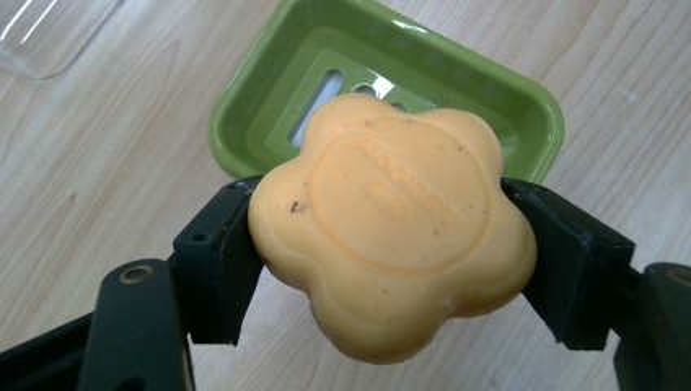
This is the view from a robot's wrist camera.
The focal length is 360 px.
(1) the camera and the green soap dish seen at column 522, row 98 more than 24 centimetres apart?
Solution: Nope.
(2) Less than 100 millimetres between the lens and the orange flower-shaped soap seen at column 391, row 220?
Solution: Yep.
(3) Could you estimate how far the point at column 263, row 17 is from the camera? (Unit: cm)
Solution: 18.4 centimetres.
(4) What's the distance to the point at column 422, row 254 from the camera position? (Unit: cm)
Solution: 6.7 centimetres.
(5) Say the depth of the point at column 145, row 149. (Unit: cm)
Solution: 18.3 centimetres.
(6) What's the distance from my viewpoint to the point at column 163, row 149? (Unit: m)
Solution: 0.182 metres.
